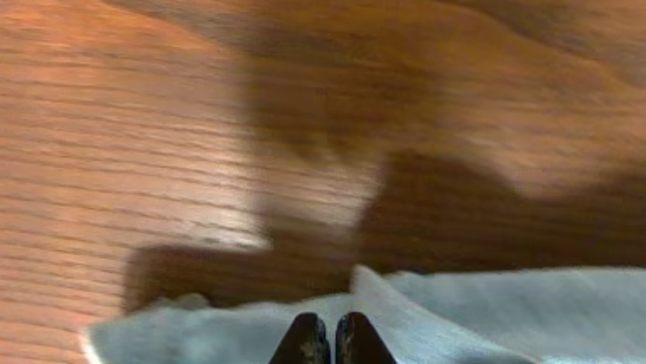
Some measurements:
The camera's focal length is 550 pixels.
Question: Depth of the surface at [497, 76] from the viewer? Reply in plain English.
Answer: Approximately 119mm.

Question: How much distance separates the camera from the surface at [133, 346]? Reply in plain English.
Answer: Roughly 122mm.

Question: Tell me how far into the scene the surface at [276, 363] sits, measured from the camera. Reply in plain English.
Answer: Its depth is about 75mm.

